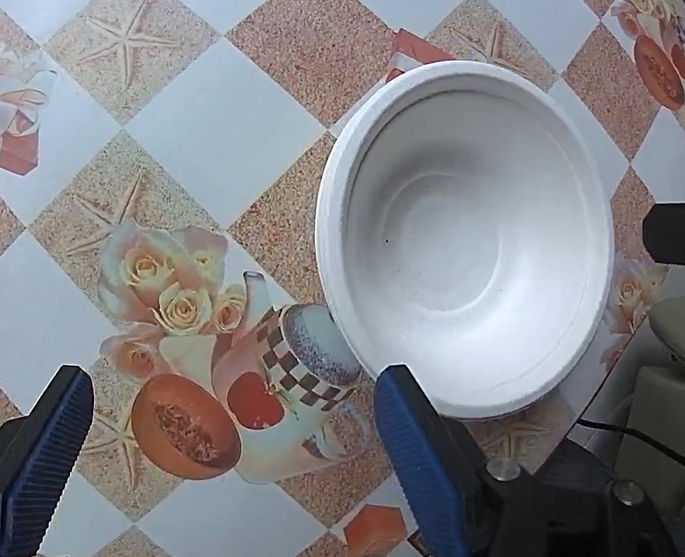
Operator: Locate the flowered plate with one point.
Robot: I can't tell, because I don't see any flowered plate.
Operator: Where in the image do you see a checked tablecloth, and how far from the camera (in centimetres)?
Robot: (166, 124), 19 cm
